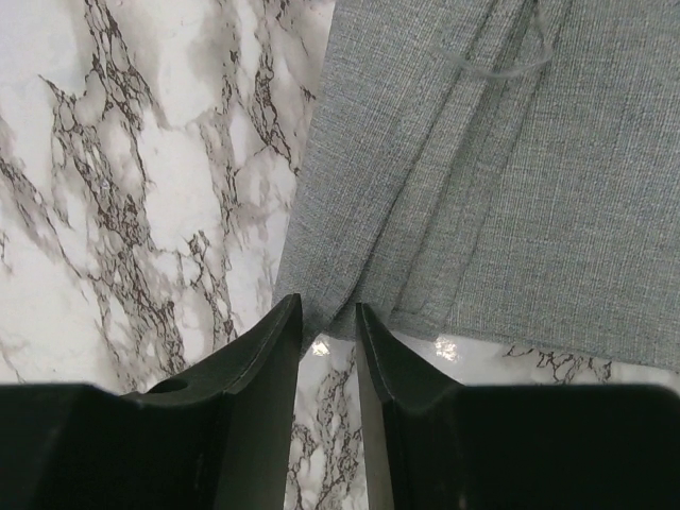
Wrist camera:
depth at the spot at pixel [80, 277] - 221 mm
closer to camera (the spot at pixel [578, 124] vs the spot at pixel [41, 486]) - the spot at pixel [41, 486]
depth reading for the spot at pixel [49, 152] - 208 mm
